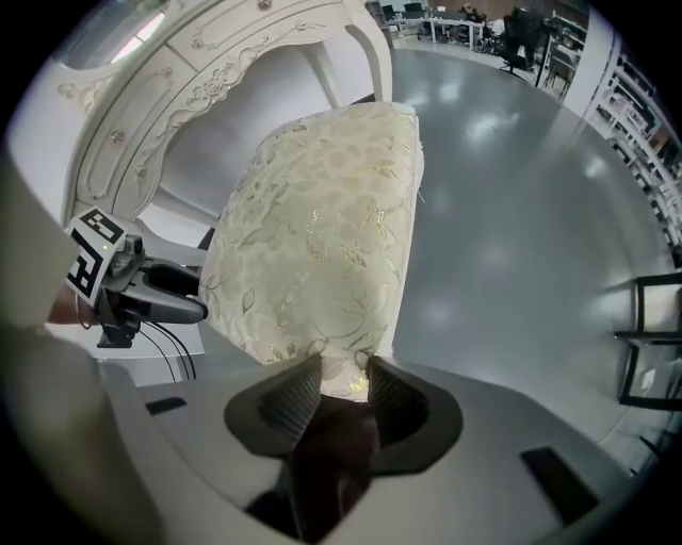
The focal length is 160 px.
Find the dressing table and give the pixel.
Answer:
(214, 65)

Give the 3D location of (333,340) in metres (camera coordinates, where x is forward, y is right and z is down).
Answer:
(0.109, -0.008, 0.045)

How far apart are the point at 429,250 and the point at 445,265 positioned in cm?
7.4

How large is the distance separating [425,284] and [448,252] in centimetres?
13.3

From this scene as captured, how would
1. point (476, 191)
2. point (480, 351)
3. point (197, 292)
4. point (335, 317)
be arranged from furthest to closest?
point (476, 191) → point (480, 351) → point (197, 292) → point (335, 317)

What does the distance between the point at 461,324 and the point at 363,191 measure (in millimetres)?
496

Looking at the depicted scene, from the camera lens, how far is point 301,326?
0.115 meters

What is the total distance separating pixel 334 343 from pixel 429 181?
0.704 metres

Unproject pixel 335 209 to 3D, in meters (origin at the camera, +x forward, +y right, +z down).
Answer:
(0.121, -0.007, -0.053)

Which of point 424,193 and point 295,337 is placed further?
point 424,193

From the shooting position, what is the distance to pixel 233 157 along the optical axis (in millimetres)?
597

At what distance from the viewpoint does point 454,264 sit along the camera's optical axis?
0.463 m

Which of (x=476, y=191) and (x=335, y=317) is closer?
(x=335, y=317)

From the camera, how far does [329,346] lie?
10.9 centimetres

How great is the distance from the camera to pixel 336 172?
0.126m

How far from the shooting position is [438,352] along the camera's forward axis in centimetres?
42.7

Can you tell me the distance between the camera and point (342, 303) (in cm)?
11.1

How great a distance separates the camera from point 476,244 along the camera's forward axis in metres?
0.434
